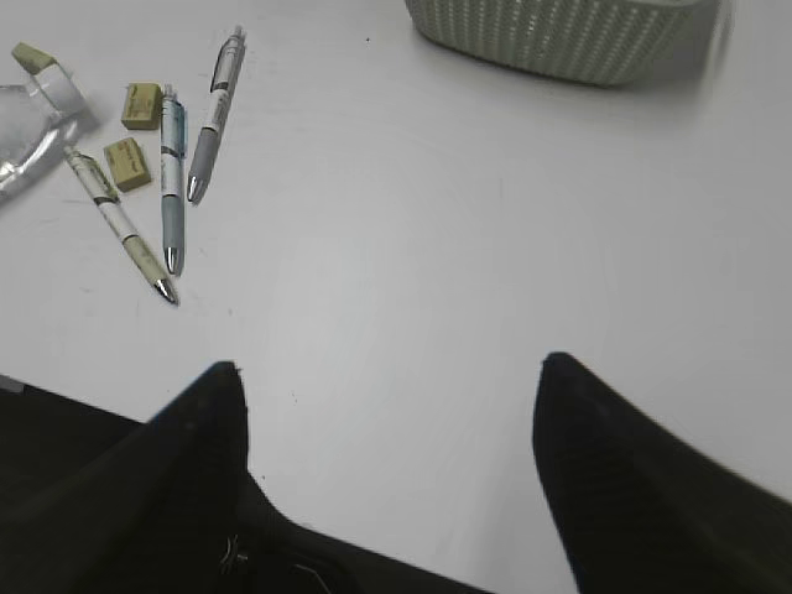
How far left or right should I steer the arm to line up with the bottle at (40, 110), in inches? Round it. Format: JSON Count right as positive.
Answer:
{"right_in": -10}
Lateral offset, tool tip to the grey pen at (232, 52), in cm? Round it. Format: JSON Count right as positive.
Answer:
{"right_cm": -11}
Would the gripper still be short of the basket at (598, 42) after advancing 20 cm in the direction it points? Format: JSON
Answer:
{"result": true}
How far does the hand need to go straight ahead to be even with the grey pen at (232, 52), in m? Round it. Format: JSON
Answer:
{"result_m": 0.37}
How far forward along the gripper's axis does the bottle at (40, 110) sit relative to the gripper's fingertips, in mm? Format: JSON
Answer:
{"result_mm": 354}
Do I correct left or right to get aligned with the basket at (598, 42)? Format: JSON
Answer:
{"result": "right"}
